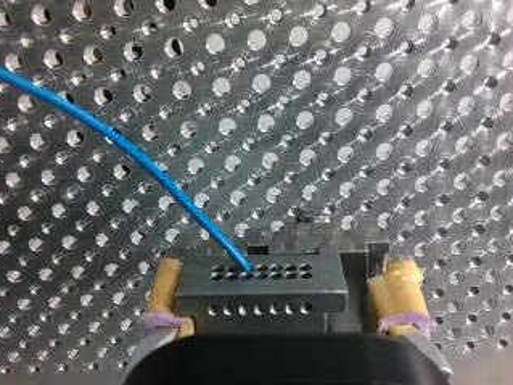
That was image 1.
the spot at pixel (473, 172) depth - 286 millimeters
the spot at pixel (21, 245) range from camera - 333 millimeters
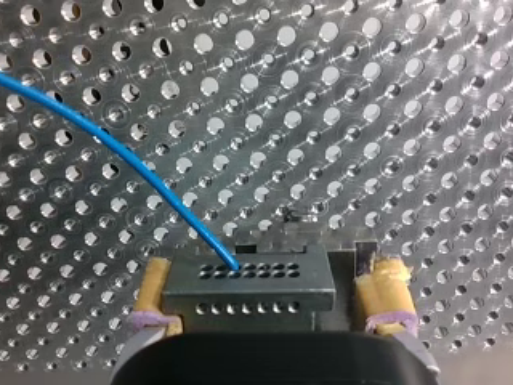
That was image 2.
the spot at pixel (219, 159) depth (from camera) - 301 millimeters
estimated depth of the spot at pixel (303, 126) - 285 millimeters
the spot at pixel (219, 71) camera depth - 277 millimeters
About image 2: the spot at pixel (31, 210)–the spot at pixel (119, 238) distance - 58 millimeters
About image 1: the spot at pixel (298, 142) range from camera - 289 millimeters
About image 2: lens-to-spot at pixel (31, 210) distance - 320 millimeters
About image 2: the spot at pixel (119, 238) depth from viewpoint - 326 millimeters
